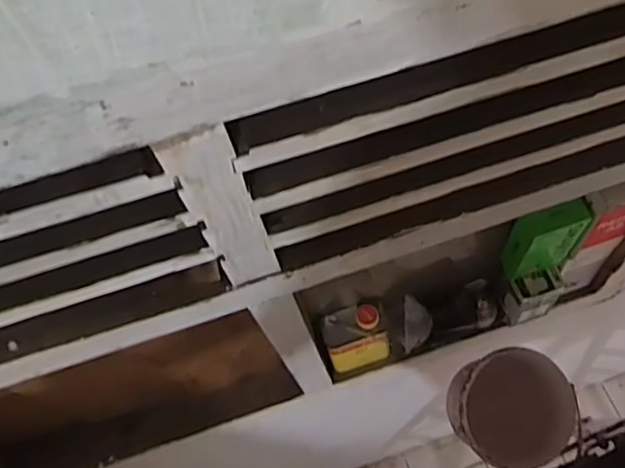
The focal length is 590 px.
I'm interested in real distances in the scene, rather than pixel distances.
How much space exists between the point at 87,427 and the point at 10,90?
0.95 m

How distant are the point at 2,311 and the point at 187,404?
62.4 centimetres

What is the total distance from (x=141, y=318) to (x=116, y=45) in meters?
0.38

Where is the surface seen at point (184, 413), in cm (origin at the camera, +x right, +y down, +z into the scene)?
(-24.4, 34.7, 117.0)

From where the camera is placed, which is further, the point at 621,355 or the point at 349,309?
the point at 621,355

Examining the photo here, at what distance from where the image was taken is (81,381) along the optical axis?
3.487 ft

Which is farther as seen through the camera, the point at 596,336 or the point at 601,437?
the point at 596,336

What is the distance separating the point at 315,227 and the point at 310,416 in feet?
7.39

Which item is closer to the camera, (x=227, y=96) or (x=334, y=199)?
(x=227, y=96)

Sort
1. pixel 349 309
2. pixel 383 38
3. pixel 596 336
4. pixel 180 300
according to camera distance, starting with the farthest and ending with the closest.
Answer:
pixel 596 336 → pixel 349 309 → pixel 180 300 → pixel 383 38

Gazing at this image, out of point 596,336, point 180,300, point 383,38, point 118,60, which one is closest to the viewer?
point 118,60

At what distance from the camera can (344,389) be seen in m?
2.68

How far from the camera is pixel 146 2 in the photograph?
0.31 m

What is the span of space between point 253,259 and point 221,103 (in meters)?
0.23

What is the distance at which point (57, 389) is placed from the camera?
105.3cm

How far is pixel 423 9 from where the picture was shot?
36.9 centimetres

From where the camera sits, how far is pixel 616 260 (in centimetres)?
102.5

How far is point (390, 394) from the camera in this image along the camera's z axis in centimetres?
261.9

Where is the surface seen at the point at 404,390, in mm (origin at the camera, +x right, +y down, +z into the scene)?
(416, 702, 2620)

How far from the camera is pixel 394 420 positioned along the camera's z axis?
2.62 meters

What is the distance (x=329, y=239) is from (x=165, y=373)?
1.930ft

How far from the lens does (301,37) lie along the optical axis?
36.5 cm

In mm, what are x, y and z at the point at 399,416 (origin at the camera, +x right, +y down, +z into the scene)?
(395, 821, 2628)
